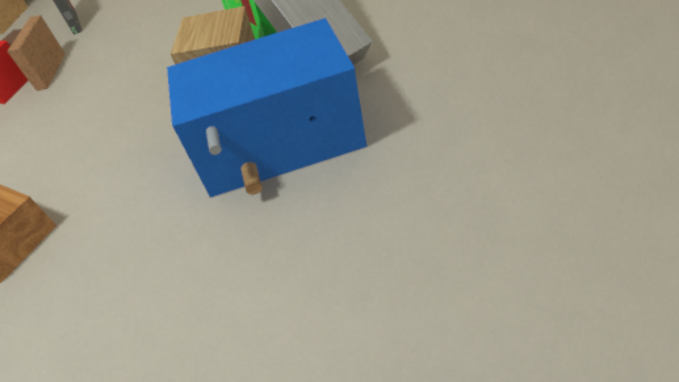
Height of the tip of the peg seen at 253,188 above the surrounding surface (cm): 2.0
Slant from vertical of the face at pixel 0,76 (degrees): 0
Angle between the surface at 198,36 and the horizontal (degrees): 0
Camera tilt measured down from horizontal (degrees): 48
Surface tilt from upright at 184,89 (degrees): 90
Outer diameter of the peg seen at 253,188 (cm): 1.1
